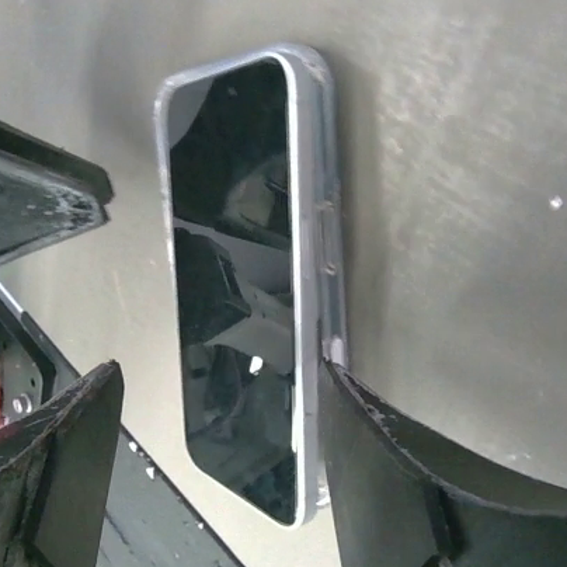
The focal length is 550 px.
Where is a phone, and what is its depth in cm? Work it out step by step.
Location: (244, 122)
Edge pixels: (241, 57), (268, 515)
Span in the image = √((268 - 241)² + (515 - 57)²) = 459 px
True span ≈ 14.7 cm
Distance from the camera = focal length × true span / span in the image = 550 × 14.7 / 459 = 17.6 cm
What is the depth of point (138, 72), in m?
0.224
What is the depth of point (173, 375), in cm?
24.9
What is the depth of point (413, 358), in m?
0.161
